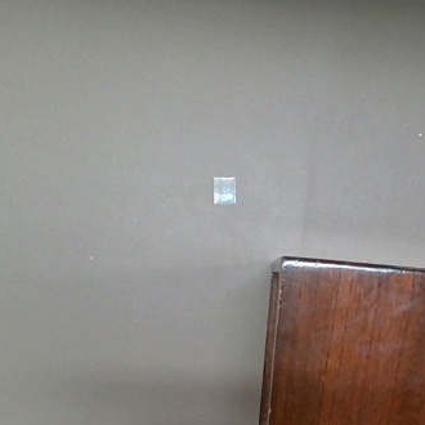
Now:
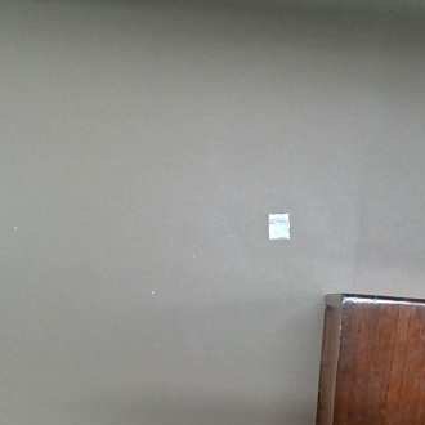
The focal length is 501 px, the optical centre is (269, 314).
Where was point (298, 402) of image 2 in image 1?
[243, 371]
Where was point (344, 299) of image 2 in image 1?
[284, 262]
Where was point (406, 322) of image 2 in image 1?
[348, 287]
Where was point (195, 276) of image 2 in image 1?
[136, 241]
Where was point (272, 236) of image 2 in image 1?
[217, 200]
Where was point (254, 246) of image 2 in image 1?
[198, 210]
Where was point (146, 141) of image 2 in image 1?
[82, 94]
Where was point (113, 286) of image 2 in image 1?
[49, 251]
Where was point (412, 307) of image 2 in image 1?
[354, 271]
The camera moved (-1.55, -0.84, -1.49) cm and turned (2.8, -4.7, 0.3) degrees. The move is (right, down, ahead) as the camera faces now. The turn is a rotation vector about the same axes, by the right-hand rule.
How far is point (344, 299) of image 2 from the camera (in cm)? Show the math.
Match in image 1: (284, 262)
Lens distortion: small
Corrected for the turn = (284, 262) rotated by (-2.8, 4.7, -0.3) degrees = (325, 286)
Shift in x = 325 - 344 = -19 px
Pixels from centre = 325 - 269 = 56 px
Depth = (focal length · move right - pixels from centre · move ahead) / shift = (501 · (-1.55) - 56 · (-1.49)) / (-19) = (-776.55 - (-83.44)) / (-19) = -693.11 / (-19) = 36.5 cm
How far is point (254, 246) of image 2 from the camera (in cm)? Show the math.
Match in image 1: (198, 210)
Lens distortion: small
Corrected for the turn = (198, 210) rotated by (-2.8, 4.7, -0.3) degrees = (240, 236)
Shift in x = 240 - 254 = -14 px
Pixels from centre = 240 - 269 = -29 px
Depth = (focal length · move right - pixels from centre · move ahead) / shift = (501 · (-1.55) - (-29) · (-1.49)) / (-14) = (-776.55 - 43.21) / (-14) = -819.76 / (-14) = 58.6 cm
